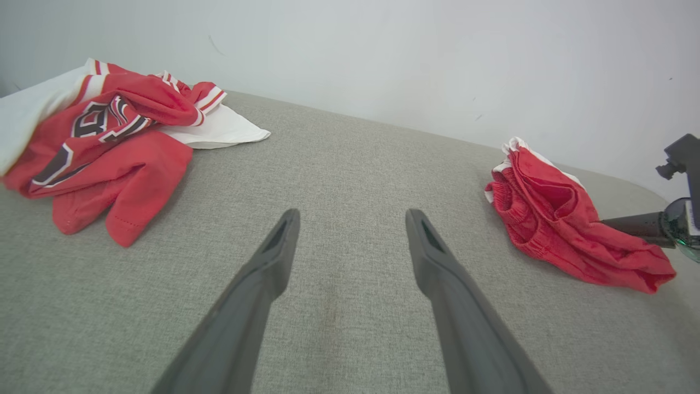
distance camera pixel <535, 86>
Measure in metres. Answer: 0.548 metres
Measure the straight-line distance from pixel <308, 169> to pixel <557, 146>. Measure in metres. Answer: 0.658 metres
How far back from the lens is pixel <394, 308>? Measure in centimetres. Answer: 18.5 centimetres
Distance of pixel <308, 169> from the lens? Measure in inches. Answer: 10.8 inches
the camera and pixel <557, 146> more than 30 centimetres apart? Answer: Yes
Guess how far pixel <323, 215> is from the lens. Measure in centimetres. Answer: 23.0 centimetres
